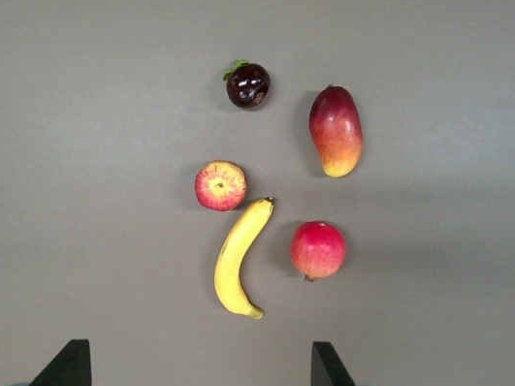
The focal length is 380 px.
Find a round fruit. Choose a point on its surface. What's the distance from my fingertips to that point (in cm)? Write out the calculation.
Where the fingertips would meet: at (200, 360), depth ≈ 16.4 cm
Round fruit: at (247, 80), depth ≈ 50.4 cm
Ahead = object depth - fingertip depth = 50.4 - 16.4 = 34.0 cm
Right of the fingertips ≈ 4.2 cm
Down from the fingertips ≈ -24.7 cm
Straight-line distance = √(ahead² + right² + down²) = √(34.0² + 4.2² + (-24.7)²) = 42.2 cm
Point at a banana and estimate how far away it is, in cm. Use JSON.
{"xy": [228, 287], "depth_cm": 56.7}
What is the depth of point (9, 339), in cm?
65.3
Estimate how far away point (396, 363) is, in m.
0.601
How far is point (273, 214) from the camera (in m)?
0.581
